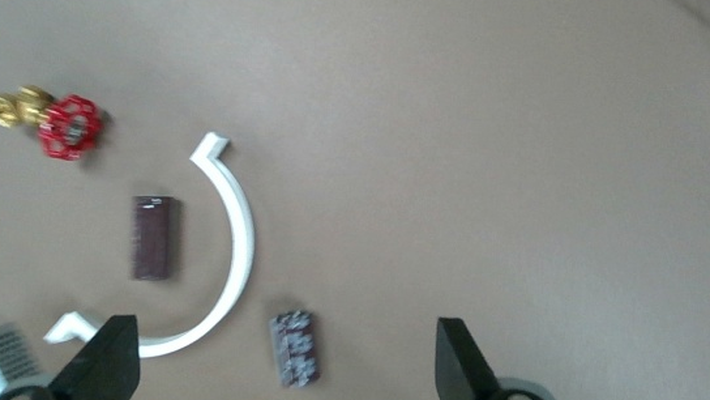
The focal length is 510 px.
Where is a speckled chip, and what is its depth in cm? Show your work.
Pixel: (295, 349)
Endpoints: (290, 311), (298, 387)
Size in pixels = sqrt((298 - 290)^2 + (387 - 311)^2) = 76 px
True size ≈ 5.1 cm
Distance from the camera = focal length * true size / size in pixels = 510 * 5.1 / 76 = 34.2 cm
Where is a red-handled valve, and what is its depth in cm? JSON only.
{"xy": [48, 122], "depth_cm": 35.7}
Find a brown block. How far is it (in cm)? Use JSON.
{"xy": [153, 235], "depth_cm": 37.1}
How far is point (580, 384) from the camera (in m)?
0.352
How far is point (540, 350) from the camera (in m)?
0.356
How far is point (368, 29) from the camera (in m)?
0.387
